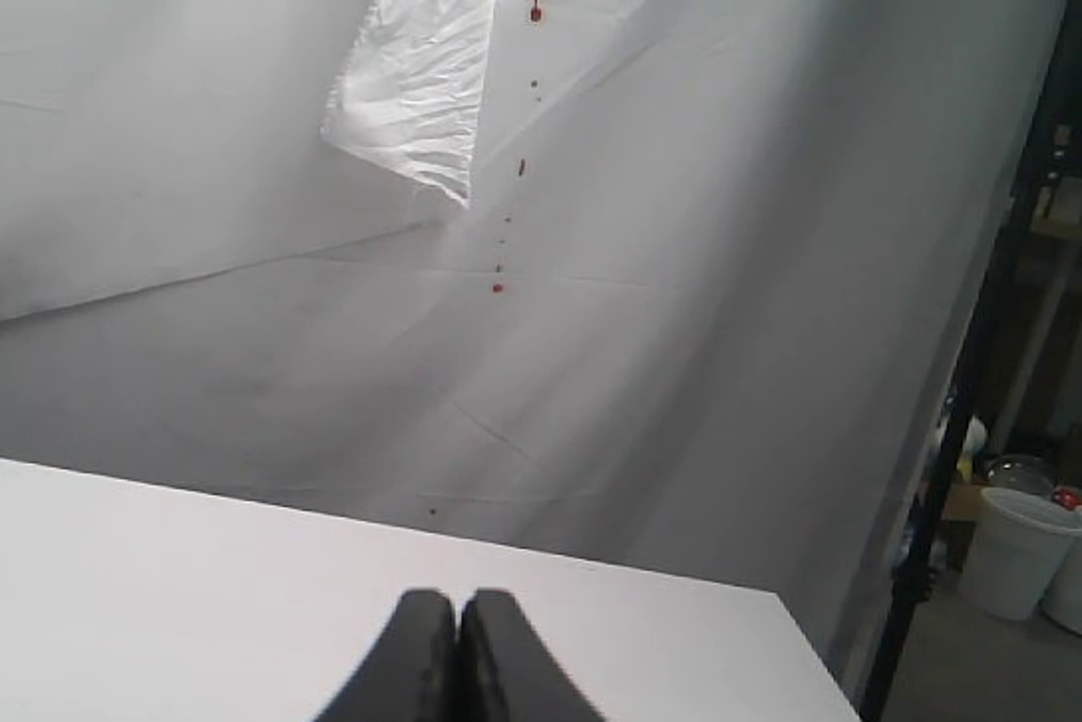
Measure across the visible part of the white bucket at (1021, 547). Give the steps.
True span: about 25.0 cm
Edges: (1006, 620), (1036, 496)
Apparent span = sqrt((1036 - 1006)^2 + (620 - 496)^2) = 128 px
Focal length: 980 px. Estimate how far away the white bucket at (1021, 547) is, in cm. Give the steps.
Depth = focal length * true span / apparent span = 980 * 25.0 / 128 = 191.4 cm
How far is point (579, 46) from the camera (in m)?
0.880
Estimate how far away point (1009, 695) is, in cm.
176.4
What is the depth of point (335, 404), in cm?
97.0
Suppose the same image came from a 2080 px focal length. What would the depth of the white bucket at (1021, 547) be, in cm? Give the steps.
Depth = focal length * true span / apparent span = 2080 * 25.0 / 128 = 406.2 cm
